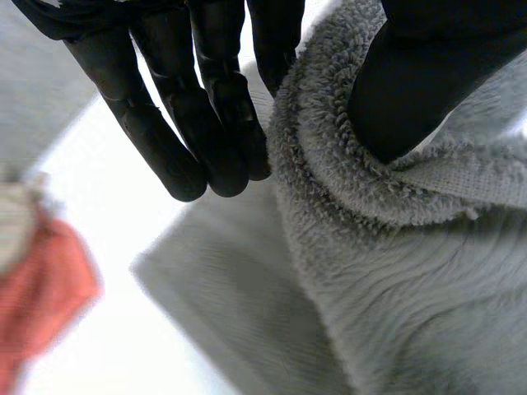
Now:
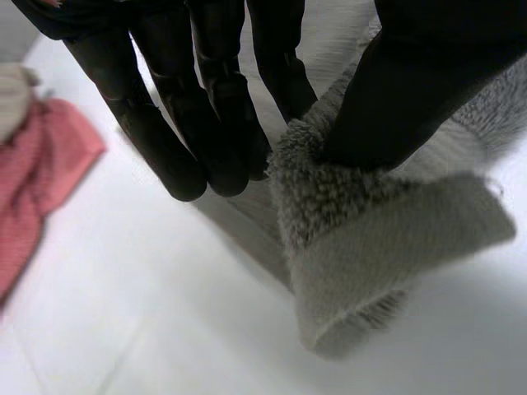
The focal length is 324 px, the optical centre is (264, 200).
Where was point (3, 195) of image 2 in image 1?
out of view
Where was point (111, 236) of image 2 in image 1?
out of view
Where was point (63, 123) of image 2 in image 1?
[62, 251]
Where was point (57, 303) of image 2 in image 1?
out of view
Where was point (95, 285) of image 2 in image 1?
out of view
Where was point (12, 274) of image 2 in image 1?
out of view
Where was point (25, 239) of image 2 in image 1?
out of view
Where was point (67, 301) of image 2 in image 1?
out of view
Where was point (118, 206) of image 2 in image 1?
[102, 372]
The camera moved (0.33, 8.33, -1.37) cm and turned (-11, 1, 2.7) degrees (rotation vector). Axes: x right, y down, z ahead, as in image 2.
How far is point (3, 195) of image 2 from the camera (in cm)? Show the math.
Match in image 1: out of view, so can't triangulate
Estimated depth ≈ 28.8 cm
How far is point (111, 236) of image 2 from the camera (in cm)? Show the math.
Match in image 1: out of view, so can't triangulate
Estimated depth ≈ 26.8 cm
